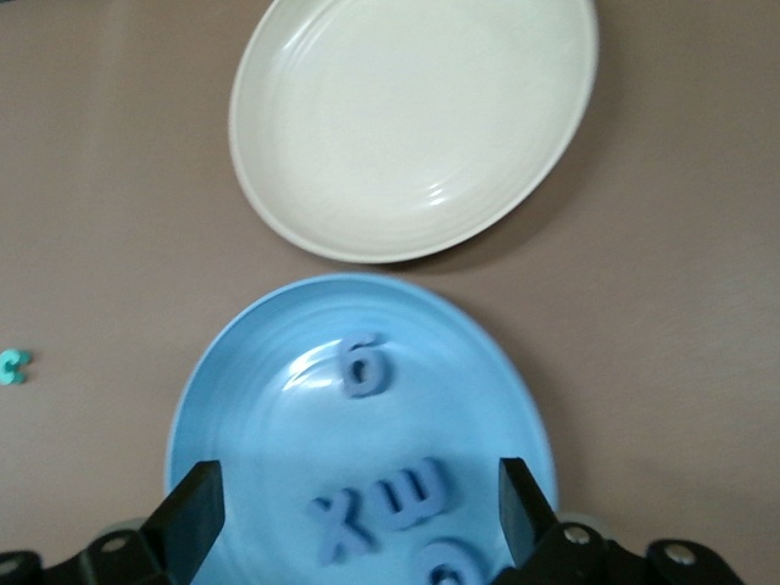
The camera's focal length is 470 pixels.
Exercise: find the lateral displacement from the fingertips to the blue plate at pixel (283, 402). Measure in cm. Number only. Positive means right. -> -4.8
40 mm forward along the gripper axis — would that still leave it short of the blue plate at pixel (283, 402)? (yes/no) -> Yes
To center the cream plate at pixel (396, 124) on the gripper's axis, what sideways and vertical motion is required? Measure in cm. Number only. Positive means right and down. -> (1.4, -14.1)
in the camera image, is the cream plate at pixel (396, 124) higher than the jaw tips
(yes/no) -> Yes
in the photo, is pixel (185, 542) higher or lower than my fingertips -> Lower
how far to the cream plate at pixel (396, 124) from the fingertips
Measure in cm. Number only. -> 18.2
